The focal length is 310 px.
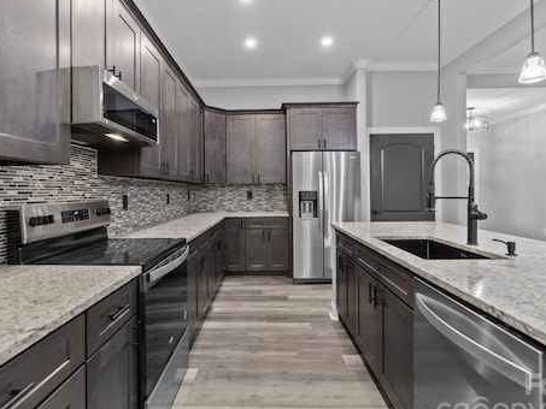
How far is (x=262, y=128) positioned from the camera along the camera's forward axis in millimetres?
4525

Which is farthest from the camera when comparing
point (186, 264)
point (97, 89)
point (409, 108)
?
point (409, 108)

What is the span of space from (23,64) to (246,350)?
7.26 feet

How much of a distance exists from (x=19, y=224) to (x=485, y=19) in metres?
4.29

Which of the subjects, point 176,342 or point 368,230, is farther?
point 368,230

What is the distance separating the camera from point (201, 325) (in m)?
2.77

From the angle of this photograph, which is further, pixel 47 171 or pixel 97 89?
pixel 47 171

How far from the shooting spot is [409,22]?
3119 mm

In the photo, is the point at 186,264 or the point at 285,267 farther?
the point at 285,267

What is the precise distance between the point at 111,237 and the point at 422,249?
229 centimetres

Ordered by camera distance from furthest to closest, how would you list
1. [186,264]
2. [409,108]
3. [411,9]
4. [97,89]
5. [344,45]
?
[409,108], [344,45], [411,9], [186,264], [97,89]

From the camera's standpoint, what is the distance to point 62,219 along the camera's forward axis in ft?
5.34

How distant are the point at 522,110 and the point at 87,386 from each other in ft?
27.2

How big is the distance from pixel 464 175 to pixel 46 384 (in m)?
4.79

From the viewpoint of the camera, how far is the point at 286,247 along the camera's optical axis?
4.38 meters

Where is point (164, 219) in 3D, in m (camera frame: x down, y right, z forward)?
(0.16, -1.26, 3.52)

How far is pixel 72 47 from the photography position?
1.38 metres

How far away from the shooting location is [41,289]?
1.05 m

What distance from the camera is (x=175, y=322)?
1.85 metres

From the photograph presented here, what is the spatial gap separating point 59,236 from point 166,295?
25.7 inches

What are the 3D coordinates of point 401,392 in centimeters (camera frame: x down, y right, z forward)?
(91, 62, 156)

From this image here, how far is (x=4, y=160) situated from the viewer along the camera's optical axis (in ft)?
4.02

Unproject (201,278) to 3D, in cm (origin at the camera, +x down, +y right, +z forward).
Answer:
(65, -64, 276)
